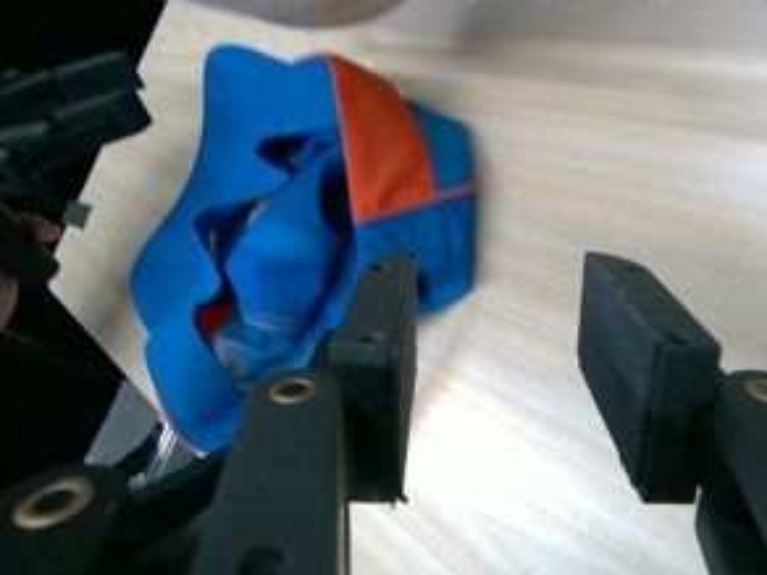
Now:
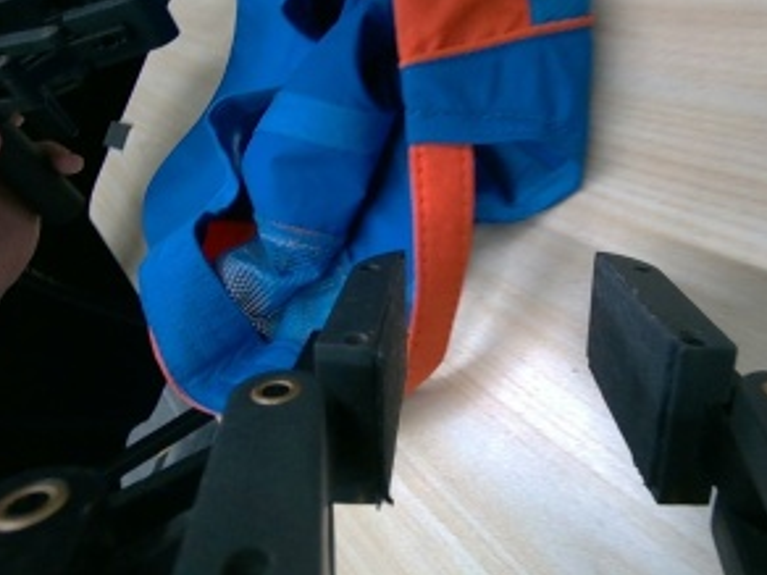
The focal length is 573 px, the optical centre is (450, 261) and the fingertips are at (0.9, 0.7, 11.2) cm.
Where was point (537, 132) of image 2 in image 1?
[440, 260]
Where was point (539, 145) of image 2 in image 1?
[442, 268]
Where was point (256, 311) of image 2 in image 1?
[240, 375]
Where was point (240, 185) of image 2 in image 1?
[222, 278]
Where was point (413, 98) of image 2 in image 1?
[363, 241]
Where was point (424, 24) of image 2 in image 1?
[367, 193]
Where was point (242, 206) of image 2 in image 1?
[226, 294]
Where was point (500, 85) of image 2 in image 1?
[417, 231]
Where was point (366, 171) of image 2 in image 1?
[323, 274]
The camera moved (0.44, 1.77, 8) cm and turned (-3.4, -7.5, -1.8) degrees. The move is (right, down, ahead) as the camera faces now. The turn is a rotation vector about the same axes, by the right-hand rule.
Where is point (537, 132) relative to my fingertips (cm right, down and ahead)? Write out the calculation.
Same point in image 1: (440, 260)
Lens distortion: small
With the camera's turn undone = (440, 260) rotated by (3.4, 7.5, 1.8) degrees = (516, 227)
Parallax in y = 227 - 132 = 95 px
Pixels from centre = 227 - 261 = -34 px
Depth = (focal length * move down - pixels from centre * move ahead) / parallax = (573 * 1.77 - (-34) * 8) / 95 = (1014.21 - (-272)) / 95 = 1286.21 / 95 = 13.5 cm
Right of the camera = (x - centre x) * depth / focal length = (537 - 450) * 13.5 / 573 = 2.0 cm
Down from the camera = (y - centre y) * depth / focal length = (132 - 261) * 13.5 / 573 = -3.0 cm
From the fingertips = (right, down, depth) - fingertips = (2.0, -3.0, 13.5) - (0.9, 0.7, 11.2) = (1.1, -3.7, 2.3) cm
Between the fingers? no
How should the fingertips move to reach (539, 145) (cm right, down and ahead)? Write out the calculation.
Same point in image 1: (442, 268)
Lens distortion: small
With the camera's turn undone = (442, 268) rotated by (3.4, 7.5, 1.8) degrees = (518, 235)
Parallax in y = 235 - 145 = 90 px
Pixels from centre = 235 - 261 = -26 px
Depth = (focal length * move down - pixels from centre * move ahead) / parallax = (573 * 1.77 - (-26) * 8) / 90 = (1014.21 - (-208)) / 90 = 1222.21 / 90 = 13.6 cm
Right of the camera = (x - centre x) * depth / focal length = (539 - 450) * 13.6 / 573 = 2.1 cm
Down from the camera = (y - centre y) * depth / focal length = (145 - 261) * 13.6 / 573 = -2.8 cm
From the fingertips = (right, down, depth) - fingertips = (2.1, -2.8, 13.6) - (0.9, 0.7, 11.2) = (1.2, -3.5, 2.4) cm
Between the fingers? no
